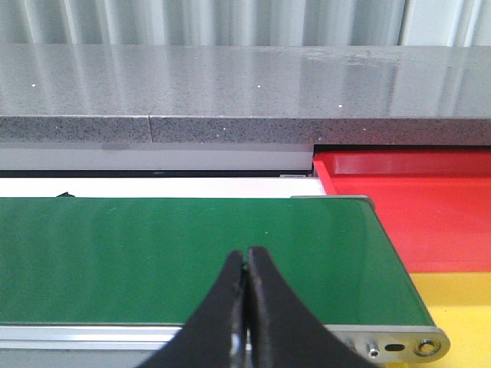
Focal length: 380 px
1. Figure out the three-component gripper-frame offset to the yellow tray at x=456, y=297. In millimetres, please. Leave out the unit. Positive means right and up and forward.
(181, -145, 177)
